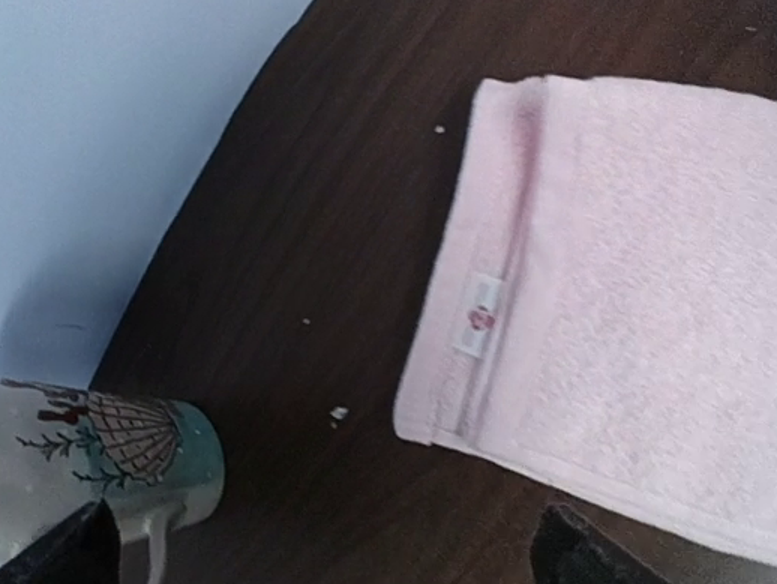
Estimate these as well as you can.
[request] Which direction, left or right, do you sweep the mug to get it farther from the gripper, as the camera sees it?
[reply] Left.
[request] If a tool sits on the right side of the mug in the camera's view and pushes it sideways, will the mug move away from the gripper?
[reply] Yes.
